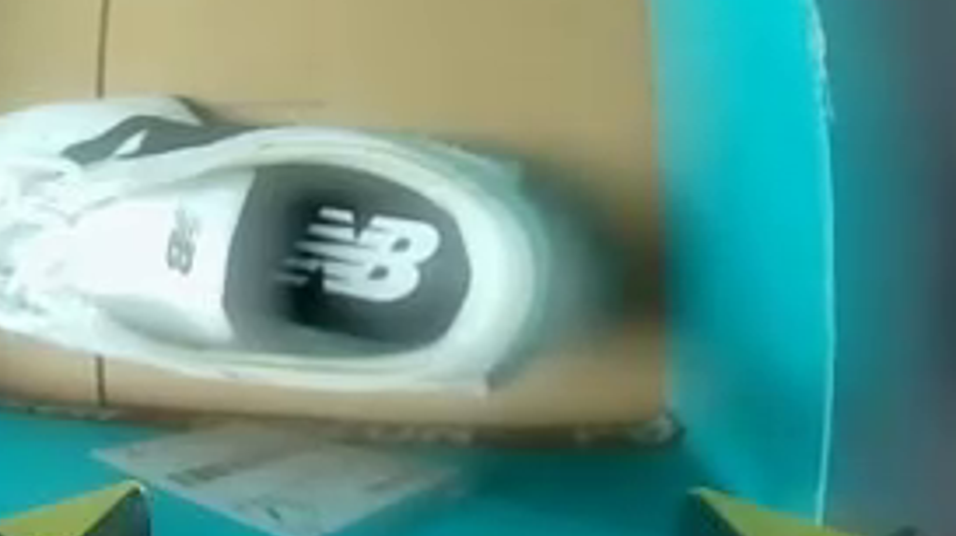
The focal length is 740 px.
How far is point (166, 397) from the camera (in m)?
0.32
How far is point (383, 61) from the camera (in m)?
0.31
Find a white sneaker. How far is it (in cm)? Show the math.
Position in the image: (295, 257)
Endpoints: (224, 376), (264, 130)
Size in pixels = √((264 − 224)² + (376 − 130)²) = 249 px
Physical size ≈ 8.0 cm
Depth = focal length × physical size / size in pixels = 740 × 8.0 / 249 = 23.8 cm
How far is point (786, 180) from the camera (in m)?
0.17
